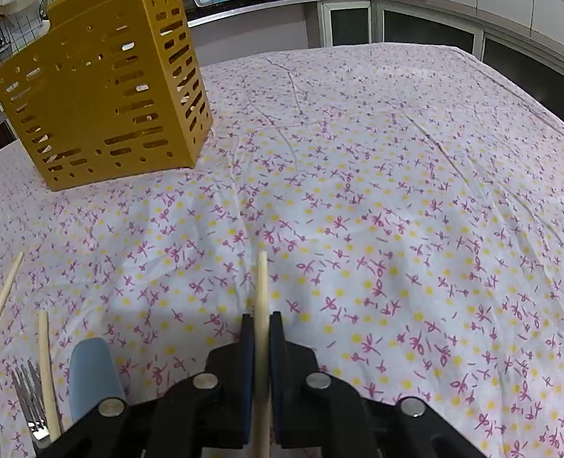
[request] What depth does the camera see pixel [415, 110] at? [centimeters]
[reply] 22.5 cm
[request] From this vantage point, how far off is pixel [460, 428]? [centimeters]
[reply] 8.2 cm
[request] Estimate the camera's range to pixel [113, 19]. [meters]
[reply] 0.126 m
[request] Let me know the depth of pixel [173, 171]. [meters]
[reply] 0.203 m
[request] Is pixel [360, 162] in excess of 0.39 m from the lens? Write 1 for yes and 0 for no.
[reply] 0
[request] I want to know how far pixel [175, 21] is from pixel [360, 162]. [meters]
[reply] 0.159 m
